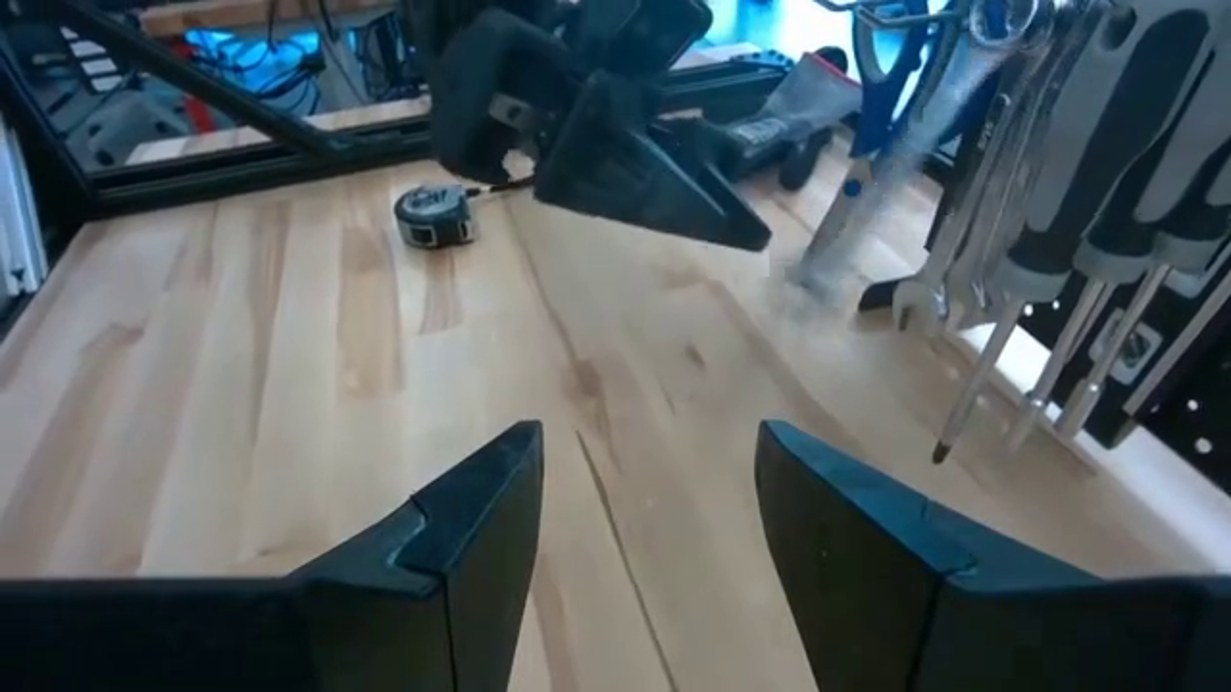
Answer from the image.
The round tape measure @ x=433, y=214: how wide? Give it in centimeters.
Approx. 5.5 cm

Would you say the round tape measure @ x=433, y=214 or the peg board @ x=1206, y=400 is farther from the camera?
The round tape measure

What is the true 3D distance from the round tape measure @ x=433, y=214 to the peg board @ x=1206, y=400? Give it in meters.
Approx. 0.465 m

